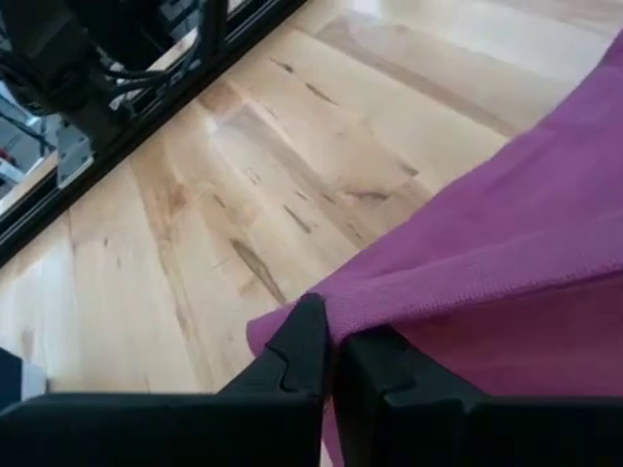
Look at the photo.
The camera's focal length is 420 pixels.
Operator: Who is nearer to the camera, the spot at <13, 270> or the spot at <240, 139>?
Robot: spot at <240, 139>
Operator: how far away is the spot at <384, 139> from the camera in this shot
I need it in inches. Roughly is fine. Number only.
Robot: 11
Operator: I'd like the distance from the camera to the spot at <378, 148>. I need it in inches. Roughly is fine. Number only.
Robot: 11
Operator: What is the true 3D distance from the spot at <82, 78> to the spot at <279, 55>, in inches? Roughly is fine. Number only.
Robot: 8
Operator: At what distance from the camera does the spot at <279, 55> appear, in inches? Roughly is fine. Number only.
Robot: 16
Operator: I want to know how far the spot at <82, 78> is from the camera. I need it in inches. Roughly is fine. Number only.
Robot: 16
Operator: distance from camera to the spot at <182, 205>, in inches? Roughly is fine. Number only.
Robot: 14
